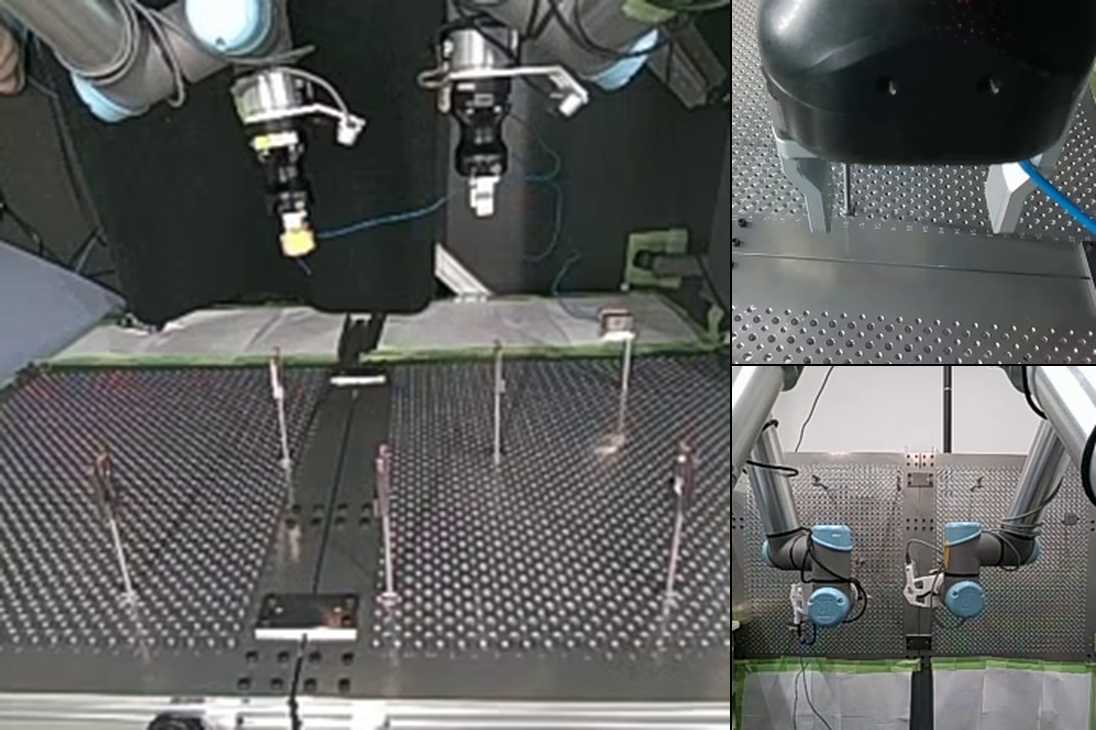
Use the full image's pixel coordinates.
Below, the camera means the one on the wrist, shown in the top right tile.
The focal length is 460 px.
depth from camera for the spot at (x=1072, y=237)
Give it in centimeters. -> 59.1 cm
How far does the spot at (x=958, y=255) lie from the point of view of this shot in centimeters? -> 55.5 cm
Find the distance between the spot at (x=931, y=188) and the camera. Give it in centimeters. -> 62.7 cm
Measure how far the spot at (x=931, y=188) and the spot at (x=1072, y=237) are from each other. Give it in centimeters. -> 18.6 cm
